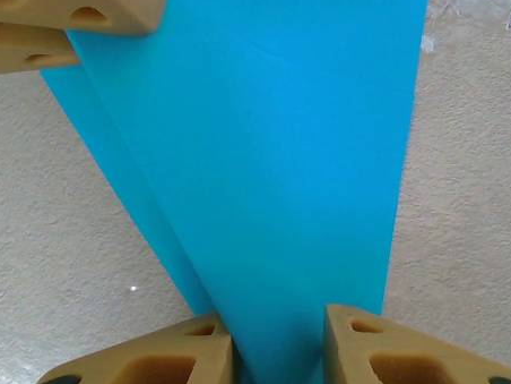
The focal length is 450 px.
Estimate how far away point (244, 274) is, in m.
0.085
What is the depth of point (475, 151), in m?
0.106
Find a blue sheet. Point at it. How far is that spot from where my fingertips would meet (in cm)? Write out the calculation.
Where the fingertips would meet: pixel (284, 326), depth ≈ 9.4 cm
Blue sheet: pixel (244, 128), depth ≈ 8.5 cm
Forward = object depth − fingertip depth = 8.5 − 9.4 = -0.9 cm
Right of the fingertips ≈ -0.8 cm
Down from the fingertips ≈ -4.1 cm
Straight-line distance = √(forward² + right² + down²) = √((-0.9)² + (-0.8)² + (-4.1)²) = 4.3 cm
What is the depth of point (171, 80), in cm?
7.9
